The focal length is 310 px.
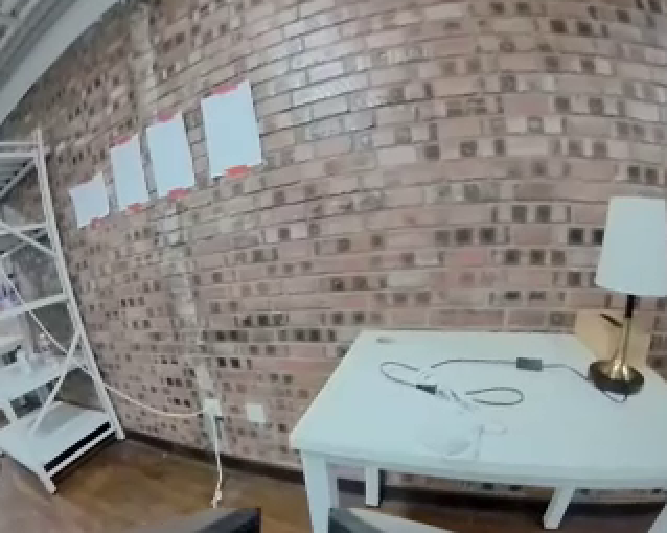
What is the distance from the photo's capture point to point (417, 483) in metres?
1.043

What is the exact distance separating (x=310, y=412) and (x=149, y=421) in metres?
1.499

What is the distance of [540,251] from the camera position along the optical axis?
0.863 metres

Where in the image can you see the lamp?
(632, 293)

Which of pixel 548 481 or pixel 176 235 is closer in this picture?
pixel 548 481

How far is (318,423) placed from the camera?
52.6cm

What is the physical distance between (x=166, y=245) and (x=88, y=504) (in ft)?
4.559

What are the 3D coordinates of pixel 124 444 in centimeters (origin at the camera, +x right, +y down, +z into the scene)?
(-135.0, 107.9, 153.6)

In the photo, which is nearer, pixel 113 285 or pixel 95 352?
pixel 113 285

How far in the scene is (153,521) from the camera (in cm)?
95.4

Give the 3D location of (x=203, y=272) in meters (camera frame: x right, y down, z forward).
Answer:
(-0.515, 0.010, 1.216)

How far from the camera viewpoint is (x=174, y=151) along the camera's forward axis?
1180 millimetres

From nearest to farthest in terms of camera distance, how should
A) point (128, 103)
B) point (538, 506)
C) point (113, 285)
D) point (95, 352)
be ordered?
point (538, 506) < point (128, 103) < point (113, 285) < point (95, 352)

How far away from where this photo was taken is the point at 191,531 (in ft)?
0.204

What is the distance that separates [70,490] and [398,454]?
191.7 cm

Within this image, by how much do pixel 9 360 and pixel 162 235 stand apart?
2400mm

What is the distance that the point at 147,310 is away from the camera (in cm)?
135.0

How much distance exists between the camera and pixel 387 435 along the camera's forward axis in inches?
18.70
